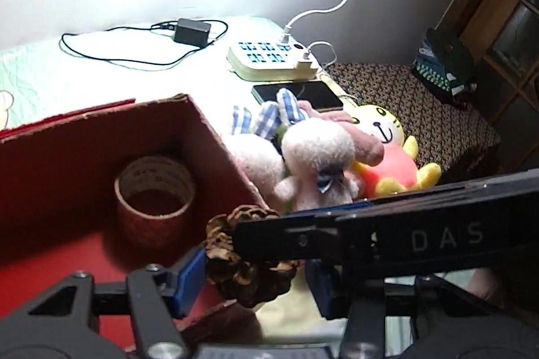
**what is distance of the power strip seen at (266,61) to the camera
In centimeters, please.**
Roughly 58.3cm

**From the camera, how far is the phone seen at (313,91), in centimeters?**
Roughly 61.7cm

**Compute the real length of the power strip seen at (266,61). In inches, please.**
Roughly 6.5in

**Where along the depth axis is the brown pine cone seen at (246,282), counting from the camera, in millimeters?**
Roughly 145mm

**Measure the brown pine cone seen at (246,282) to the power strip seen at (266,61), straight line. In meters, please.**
Roughly 0.505m

